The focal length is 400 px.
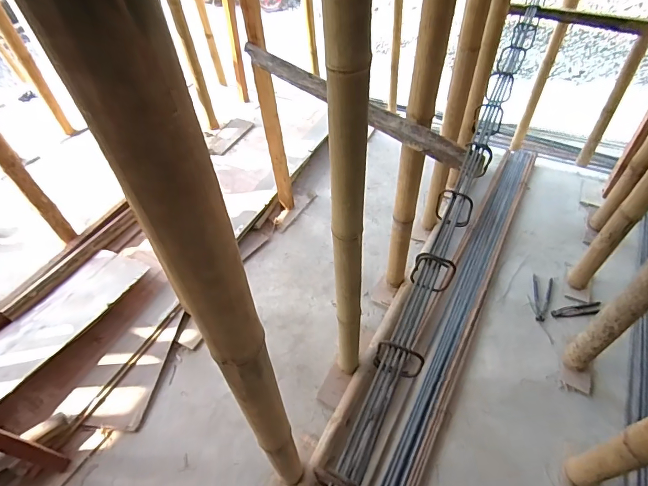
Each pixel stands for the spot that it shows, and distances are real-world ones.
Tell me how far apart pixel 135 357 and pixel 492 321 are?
1501mm

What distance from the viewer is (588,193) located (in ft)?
6.58

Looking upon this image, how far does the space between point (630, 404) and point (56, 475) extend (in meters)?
2.07

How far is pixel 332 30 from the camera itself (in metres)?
0.58

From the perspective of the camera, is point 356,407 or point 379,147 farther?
point 379,147

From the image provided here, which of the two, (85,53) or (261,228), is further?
(261,228)

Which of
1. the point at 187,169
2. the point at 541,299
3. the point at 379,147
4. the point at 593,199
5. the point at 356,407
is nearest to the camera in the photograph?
the point at 187,169

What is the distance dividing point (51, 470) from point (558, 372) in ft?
6.17

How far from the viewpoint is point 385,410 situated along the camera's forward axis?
141.8cm

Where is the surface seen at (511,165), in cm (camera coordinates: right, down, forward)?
(110.5, -45.6, 228.2)

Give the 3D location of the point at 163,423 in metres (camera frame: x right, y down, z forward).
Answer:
(-0.603, 0.684, 1.543)

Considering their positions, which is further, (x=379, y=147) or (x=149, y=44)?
(x=379, y=147)

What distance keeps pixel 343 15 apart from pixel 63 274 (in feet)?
6.95

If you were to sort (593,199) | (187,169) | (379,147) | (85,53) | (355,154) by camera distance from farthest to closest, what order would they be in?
(379,147) → (593,199) → (355,154) → (187,169) → (85,53)

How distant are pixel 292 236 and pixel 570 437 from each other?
144.7 cm

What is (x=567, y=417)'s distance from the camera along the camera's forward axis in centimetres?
137.3

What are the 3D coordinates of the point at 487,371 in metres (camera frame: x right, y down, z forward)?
(0.643, 0.500, 1.518)

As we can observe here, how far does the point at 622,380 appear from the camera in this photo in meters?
1.43

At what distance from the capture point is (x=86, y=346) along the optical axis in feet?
5.64

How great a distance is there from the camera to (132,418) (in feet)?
5.14

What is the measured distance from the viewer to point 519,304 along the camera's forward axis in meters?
1.68

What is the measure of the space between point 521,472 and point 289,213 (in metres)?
1.56

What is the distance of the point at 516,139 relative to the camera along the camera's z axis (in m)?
2.59
